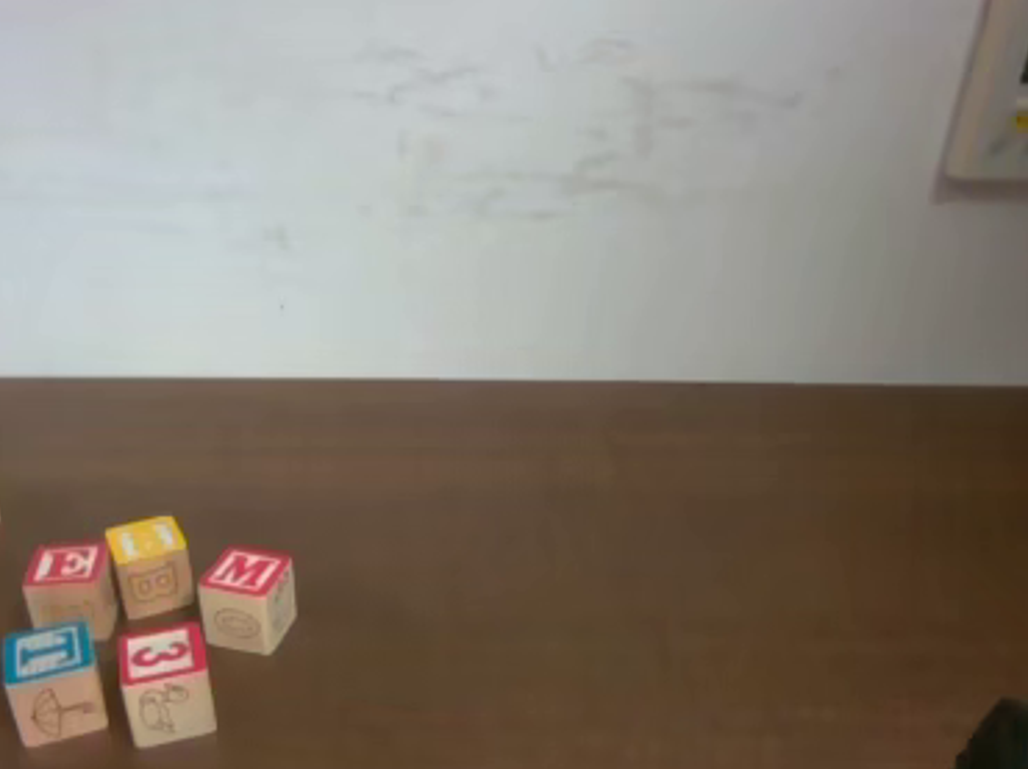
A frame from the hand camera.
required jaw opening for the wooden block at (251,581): 0.037 m
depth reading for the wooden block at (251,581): 0.369 m
